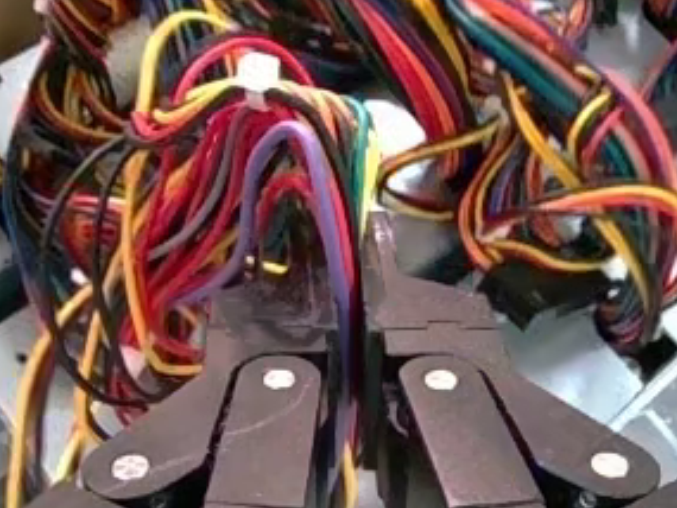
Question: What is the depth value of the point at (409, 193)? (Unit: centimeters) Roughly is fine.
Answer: ~32 cm

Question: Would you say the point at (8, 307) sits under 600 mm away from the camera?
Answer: yes

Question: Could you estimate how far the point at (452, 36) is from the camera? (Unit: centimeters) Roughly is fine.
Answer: ~27 cm

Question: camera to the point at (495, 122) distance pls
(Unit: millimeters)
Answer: ~280 mm

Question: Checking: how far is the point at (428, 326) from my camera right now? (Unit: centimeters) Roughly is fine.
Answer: ~13 cm

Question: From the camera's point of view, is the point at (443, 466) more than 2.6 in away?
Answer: yes

